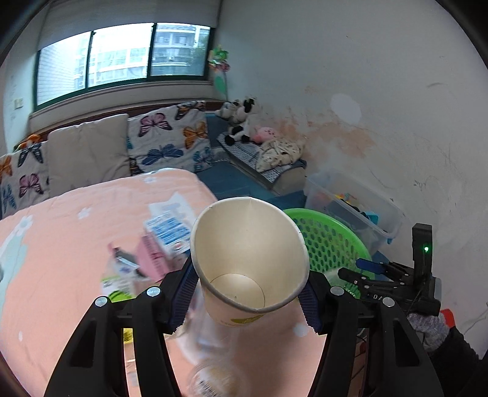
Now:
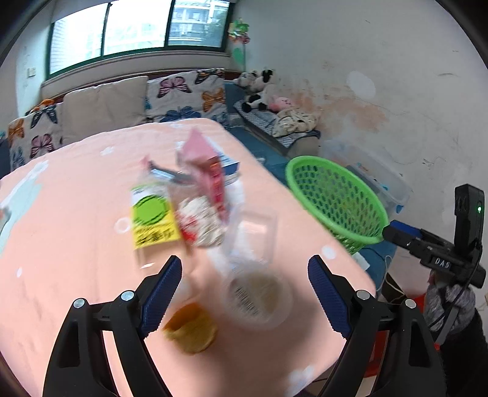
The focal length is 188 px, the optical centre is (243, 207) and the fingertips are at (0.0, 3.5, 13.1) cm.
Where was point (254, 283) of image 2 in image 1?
[215, 374]
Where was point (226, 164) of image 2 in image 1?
[184, 250]
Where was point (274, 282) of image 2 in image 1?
[234, 374]
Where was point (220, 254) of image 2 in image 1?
[188, 342]
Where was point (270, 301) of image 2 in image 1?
[231, 389]
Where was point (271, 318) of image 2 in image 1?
out of view
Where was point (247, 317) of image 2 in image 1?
out of view
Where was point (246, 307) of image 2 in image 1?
[209, 394]
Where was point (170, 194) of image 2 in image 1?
[135, 289]
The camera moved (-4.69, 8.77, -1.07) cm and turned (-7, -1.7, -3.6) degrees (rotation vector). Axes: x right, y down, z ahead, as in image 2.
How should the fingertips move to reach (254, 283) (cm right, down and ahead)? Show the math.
Match in image 1: (215, 374)
Lens distortion: too large to triangulate
Depth by eye ≈ 17.3 cm
Right of the camera ≈ 1.1 cm
Down from the camera ≈ 7.3 cm
Offset = (right, down, depth) − fingertips = (1.1, 7.3, 17.3) − (0.0, 3.5, 13.1) = (1.1, 3.8, 4.2) cm
Between the fingers? no
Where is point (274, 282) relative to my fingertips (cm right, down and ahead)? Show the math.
Match in image 1: (234, 374)
Lens distortion: too large to triangulate
Depth by eye ≈ 17.5 cm
Right of the camera ≈ 3.1 cm
Down from the camera ≈ 7.5 cm
Offset = (right, down, depth) − fingertips = (3.1, 7.5, 17.5) − (0.0, 3.5, 13.1) = (3.1, 4.0, 4.4) cm
Between the fingers? no
